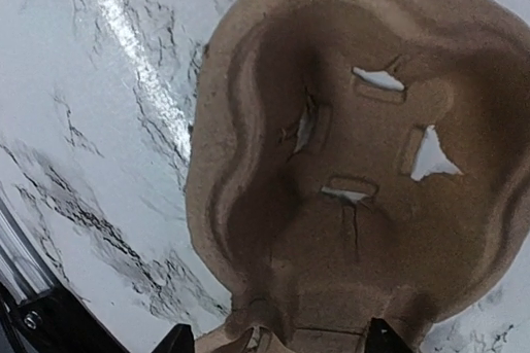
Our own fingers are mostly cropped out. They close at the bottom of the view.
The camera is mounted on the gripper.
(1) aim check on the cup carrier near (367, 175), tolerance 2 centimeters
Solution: No
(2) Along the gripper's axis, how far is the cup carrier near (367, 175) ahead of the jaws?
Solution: That'd be 2.2 inches.
